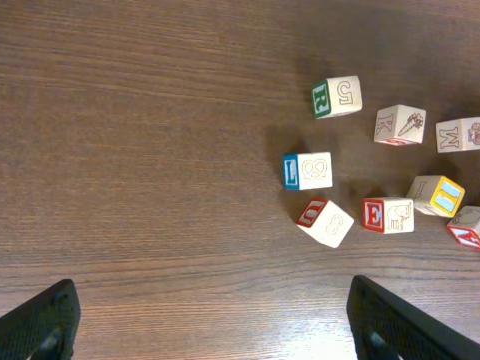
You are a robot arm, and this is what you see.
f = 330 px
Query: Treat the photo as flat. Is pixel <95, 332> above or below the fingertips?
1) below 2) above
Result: 1) below
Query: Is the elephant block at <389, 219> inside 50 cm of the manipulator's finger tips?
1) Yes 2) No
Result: 1) Yes
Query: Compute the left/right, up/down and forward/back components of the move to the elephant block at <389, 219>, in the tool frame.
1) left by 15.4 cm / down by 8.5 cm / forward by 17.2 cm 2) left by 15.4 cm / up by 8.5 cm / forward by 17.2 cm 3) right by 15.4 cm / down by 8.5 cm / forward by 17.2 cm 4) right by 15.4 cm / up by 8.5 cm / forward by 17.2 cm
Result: 3) right by 15.4 cm / down by 8.5 cm / forward by 17.2 cm
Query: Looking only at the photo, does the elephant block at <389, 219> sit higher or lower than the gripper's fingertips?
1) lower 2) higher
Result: 2) higher
